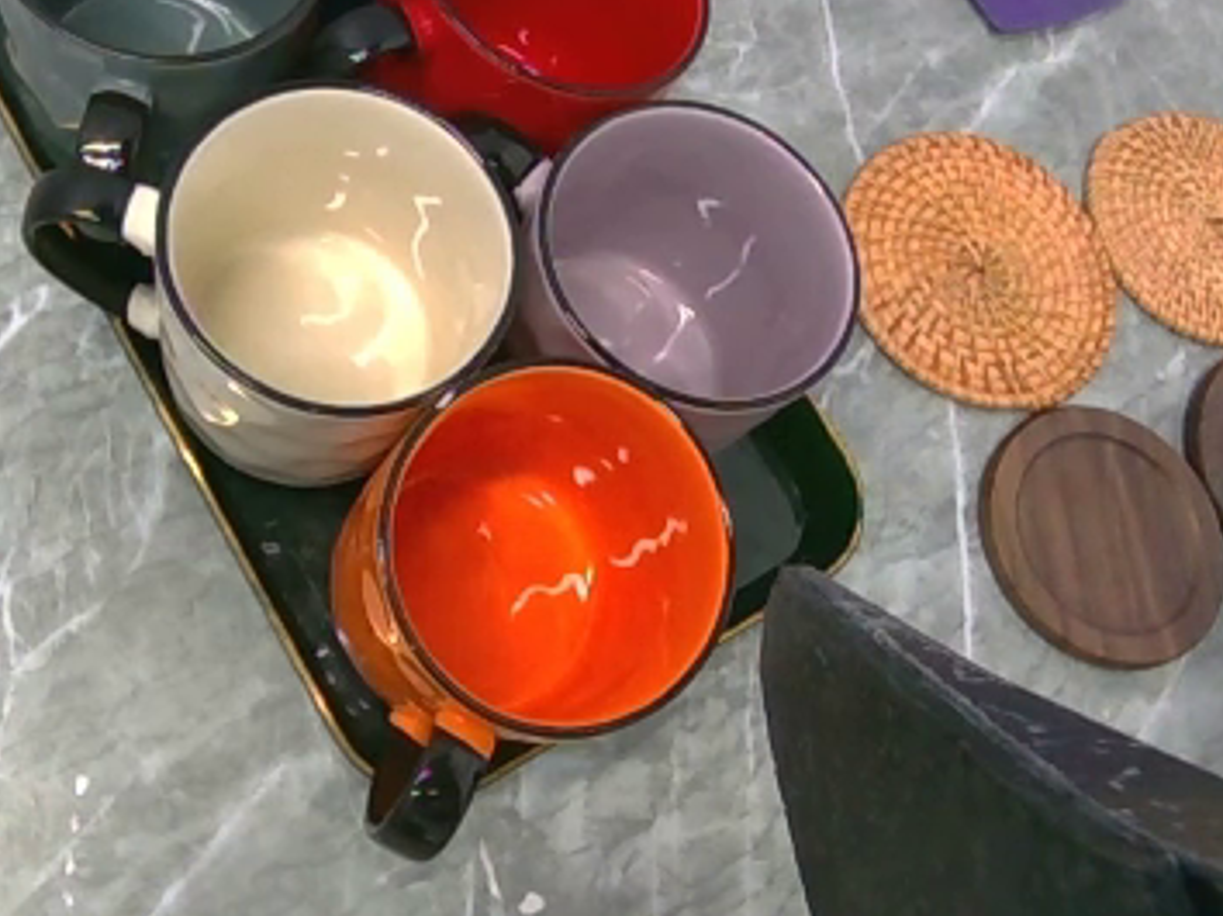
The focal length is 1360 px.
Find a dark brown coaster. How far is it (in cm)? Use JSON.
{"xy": [1103, 544], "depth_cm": 44.6}
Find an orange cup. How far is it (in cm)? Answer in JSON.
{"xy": [537, 551], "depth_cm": 39.3}
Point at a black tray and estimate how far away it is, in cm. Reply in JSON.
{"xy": [789, 464], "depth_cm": 43.0}
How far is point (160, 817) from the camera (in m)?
0.364
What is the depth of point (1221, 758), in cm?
43.5
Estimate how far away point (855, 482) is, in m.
0.414
